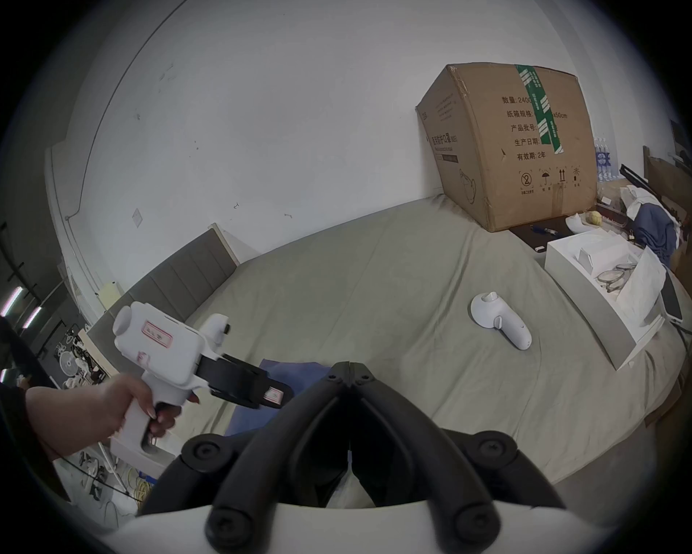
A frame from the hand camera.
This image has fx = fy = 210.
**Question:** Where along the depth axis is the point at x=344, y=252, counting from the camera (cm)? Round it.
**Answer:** About 78 cm

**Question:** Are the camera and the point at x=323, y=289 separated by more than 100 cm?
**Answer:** Nope

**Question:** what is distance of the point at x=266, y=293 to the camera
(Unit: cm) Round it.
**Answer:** About 76 cm

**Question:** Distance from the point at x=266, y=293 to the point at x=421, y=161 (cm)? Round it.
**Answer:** About 100 cm

